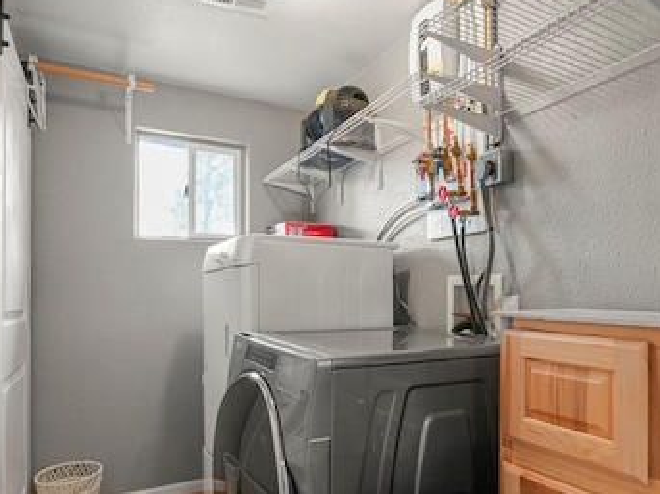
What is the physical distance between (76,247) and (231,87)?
1248mm

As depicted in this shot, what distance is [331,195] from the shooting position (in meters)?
2.91

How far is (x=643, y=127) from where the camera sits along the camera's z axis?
115 cm

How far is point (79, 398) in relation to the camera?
259cm

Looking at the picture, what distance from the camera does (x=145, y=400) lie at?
271cm

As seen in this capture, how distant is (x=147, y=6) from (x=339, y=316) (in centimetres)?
153

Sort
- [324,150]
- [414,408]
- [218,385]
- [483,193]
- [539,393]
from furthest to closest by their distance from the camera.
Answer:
1. [324,150]
2. [218,385]
3. [483,193]
4. [414,408]
5. [539,393]

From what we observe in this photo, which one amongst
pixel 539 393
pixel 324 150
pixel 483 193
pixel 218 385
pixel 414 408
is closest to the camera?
pixel 539 393

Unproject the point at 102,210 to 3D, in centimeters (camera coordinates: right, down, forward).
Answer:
(-122, -18, 274)

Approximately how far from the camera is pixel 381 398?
3.40 feet

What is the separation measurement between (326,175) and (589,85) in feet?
5.93

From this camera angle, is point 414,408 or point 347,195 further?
point 347,195

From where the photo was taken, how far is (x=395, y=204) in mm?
2233

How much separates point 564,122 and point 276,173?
1.81m

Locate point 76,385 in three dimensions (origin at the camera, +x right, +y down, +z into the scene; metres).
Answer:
(-1.34, 0.76, 2.59)

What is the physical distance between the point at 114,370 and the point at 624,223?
2.59 m

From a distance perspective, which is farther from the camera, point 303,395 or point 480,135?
point 480,135

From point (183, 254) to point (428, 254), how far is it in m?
1.58

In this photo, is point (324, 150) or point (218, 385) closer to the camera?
point (218, 385)

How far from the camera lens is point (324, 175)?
2.96 metres

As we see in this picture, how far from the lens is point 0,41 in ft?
5.96

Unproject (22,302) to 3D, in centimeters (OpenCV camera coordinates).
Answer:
(-136, 27, 224)

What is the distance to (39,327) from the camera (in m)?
2.56
